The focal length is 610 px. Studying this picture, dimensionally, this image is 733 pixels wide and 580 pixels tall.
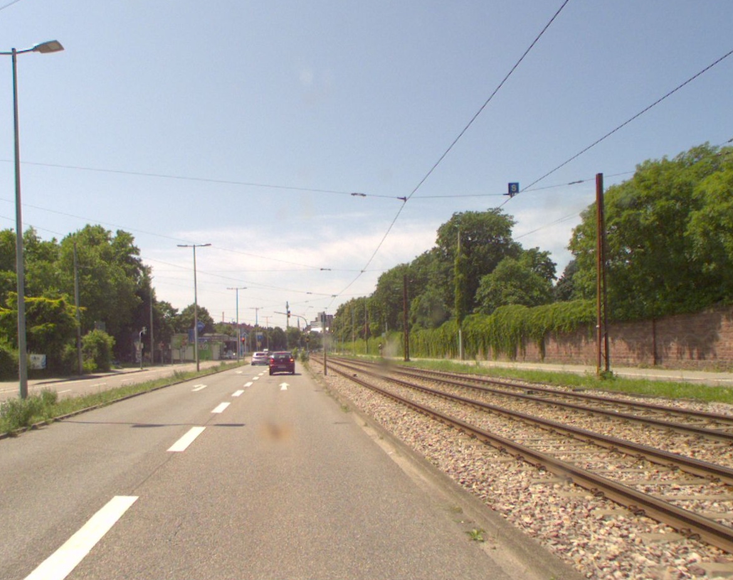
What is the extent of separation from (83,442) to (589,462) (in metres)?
7.65

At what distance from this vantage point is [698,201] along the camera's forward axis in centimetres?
2409

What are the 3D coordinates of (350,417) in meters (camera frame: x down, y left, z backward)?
(2.73, 0.44, -12.98)

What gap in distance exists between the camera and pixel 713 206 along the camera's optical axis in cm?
2237

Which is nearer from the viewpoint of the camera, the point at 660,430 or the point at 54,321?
the point at 660,430

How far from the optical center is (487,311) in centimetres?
5055

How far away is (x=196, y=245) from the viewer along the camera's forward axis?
40.3 meters

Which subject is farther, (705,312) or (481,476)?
(705,312)

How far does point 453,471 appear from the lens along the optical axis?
7.23m

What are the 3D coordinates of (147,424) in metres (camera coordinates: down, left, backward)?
(2.77, 4.66, -12.04)

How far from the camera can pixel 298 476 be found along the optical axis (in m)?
6.90

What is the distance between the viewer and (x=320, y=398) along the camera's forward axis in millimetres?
18591

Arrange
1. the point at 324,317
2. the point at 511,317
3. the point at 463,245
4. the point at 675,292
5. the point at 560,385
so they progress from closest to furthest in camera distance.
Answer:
the point at 560,385, the point at 675,292, the point at 324,317, the point at 511,317, the point at 463,245

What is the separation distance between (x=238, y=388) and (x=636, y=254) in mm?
19578

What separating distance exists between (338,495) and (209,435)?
475 centimetres

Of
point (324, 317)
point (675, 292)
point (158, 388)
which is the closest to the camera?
point (158, 388)

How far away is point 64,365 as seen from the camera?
44188 mm

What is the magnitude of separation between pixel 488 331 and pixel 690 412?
33.2 metres

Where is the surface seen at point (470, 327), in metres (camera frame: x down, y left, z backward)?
(3.11, -7.61, -49.37)

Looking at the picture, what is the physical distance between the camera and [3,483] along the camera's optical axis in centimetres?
622

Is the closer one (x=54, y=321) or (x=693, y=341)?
(x=693, y=341)

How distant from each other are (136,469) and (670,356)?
23889 mm

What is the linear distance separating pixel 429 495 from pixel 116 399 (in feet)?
48.0
